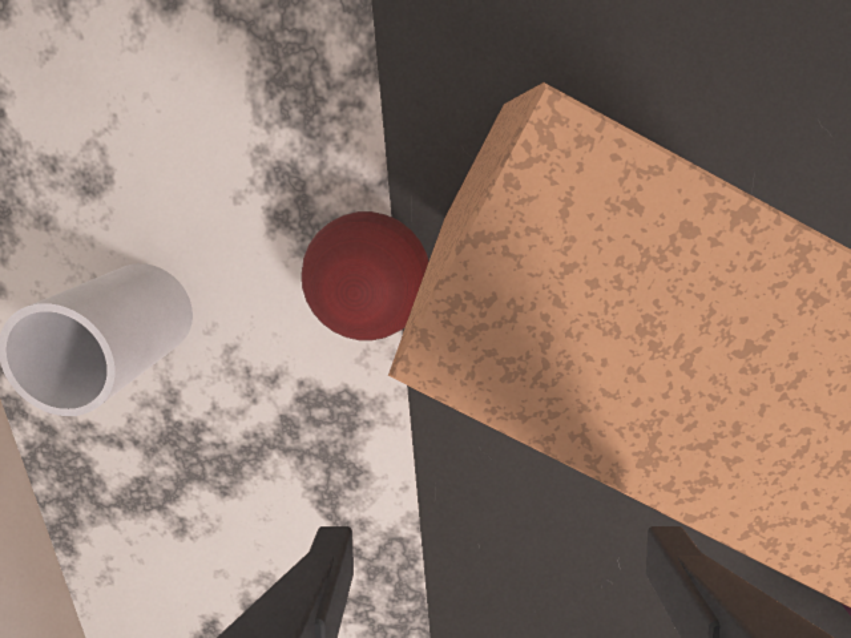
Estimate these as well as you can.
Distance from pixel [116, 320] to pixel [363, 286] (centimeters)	12
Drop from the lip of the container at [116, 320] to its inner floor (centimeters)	8
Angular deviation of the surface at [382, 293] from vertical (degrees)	67
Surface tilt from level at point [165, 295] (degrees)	90
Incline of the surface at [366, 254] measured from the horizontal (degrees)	35
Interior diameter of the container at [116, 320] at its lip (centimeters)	5
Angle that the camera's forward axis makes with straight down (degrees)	18
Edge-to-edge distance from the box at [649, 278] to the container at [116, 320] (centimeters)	16
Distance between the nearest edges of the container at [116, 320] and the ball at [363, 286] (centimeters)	8
